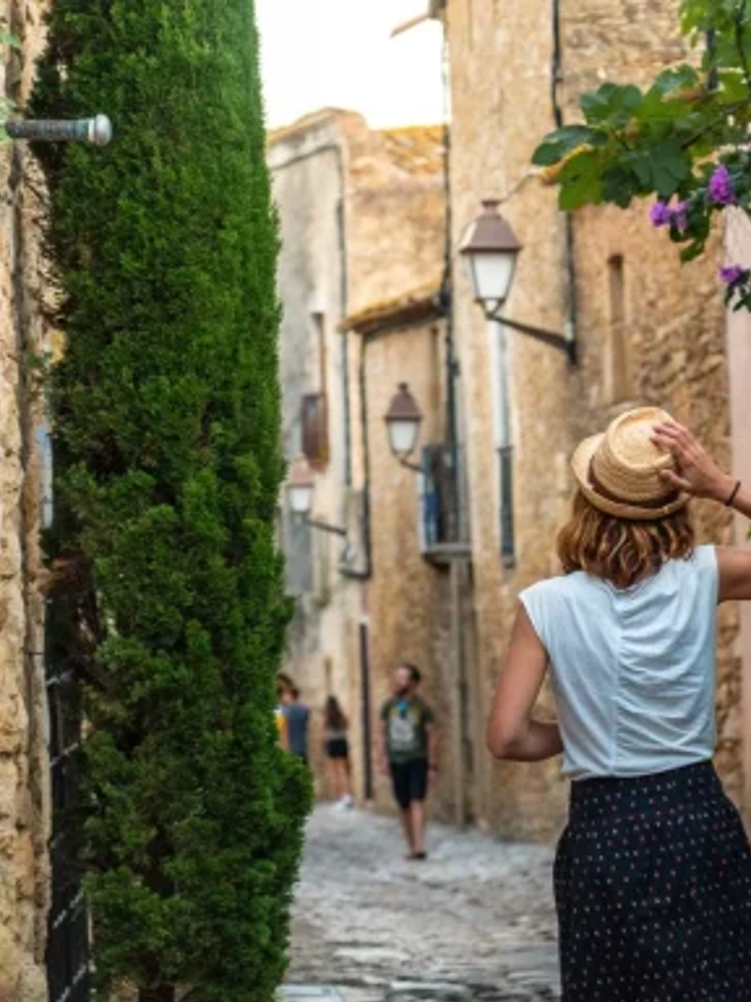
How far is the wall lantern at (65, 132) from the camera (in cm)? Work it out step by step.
Edge pixels: (5, 130), (113, 130)
True size ≈ 26.4 cm
Apparent size = 113 - 5 = 108 px
Focal length ≈ 4730 px
Depth = focal length × true size / apparent size = 4730 × 26.4 / 108 = 1156.2 cm
